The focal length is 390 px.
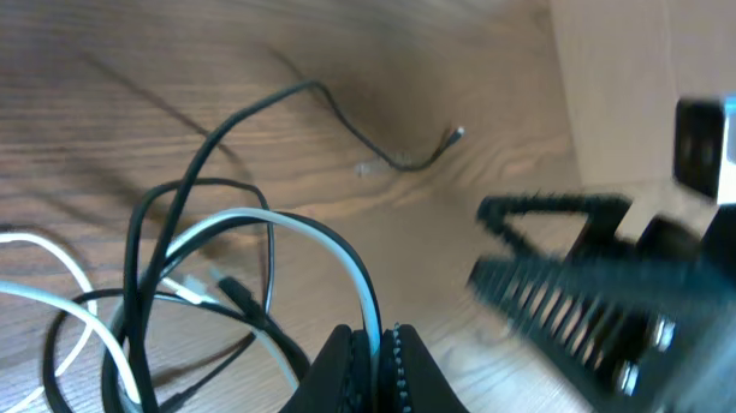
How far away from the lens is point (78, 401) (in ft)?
0.775

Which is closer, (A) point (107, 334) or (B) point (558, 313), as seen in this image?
(B) point (558, 313)

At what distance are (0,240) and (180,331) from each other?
0.115 meters

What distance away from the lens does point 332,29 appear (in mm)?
389

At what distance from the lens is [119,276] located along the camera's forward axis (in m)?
0.255

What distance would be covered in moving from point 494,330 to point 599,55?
1.717ft

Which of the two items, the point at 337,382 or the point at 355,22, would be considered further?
the point at 355,22

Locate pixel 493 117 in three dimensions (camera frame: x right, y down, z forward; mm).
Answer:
(183, -130, 565)

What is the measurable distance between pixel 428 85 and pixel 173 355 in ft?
1.265

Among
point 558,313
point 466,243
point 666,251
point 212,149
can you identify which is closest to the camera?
point 558,313

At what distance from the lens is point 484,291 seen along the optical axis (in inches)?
5.91

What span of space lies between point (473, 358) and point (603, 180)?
1.506 feet

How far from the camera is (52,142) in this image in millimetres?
240

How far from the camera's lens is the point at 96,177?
25.3 cm

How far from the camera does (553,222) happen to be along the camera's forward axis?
25.87 inches

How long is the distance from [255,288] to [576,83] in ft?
2.273

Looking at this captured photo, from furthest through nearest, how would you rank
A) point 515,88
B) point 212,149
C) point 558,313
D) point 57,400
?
point 515,88 > point 212,149 > point 57,400 > point 558,313

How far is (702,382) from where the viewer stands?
121mm

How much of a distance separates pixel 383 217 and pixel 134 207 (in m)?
0.225

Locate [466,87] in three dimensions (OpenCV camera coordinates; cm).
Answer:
(13.3, -16.2, 52.7)

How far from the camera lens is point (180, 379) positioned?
0.273 m

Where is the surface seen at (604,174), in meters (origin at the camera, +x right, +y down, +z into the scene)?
(0.444, -0.060, 0.720)

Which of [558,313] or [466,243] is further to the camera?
[466,243]
